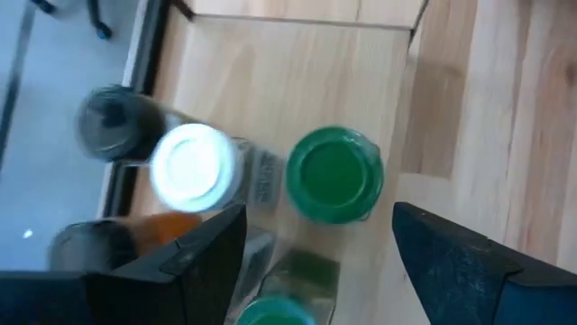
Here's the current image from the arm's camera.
Q: Is the white-capped jar at pixel (192,167) on the left or right of the gripper as seen in the photo?
A: Left
Q: how far left-right is the green-capped jar at pixel (335,176) relative to the hand
A: 10 mm right
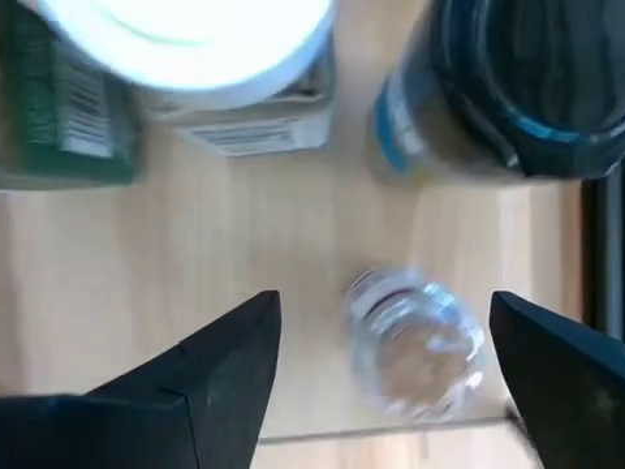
Q: Is the white-capped jar at pixel (203,59) on the left or right of the gripper as seen in the photo?
A: Left
